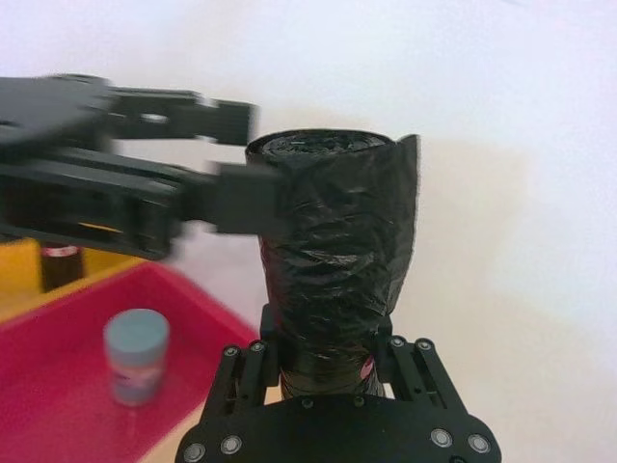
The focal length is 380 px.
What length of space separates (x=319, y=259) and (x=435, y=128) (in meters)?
0.167

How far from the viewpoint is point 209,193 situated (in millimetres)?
98

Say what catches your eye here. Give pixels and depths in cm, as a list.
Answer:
- garbage bag [337, 241]: 10.8 cm

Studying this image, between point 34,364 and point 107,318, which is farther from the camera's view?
point 107,318

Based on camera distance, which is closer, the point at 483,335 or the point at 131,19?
the point at 483,335

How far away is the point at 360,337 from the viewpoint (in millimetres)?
139

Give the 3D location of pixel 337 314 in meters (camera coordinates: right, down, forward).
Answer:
(0.011, 0.028, 0.127)

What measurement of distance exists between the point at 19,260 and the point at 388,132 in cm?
46.7

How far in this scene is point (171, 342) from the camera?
0.410 meters

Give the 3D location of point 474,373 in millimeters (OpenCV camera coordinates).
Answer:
(123, 103, 275)

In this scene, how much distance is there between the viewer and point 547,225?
0.727 feet

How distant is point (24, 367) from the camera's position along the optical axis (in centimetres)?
34.0

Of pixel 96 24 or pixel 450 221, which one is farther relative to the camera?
pixel 96 24

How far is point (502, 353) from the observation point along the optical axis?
25.9 cm

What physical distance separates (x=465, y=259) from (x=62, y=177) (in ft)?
0.776

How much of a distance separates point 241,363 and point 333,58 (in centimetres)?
21.0

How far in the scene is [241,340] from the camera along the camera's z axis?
1.200 feet

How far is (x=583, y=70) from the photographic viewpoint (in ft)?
0.631
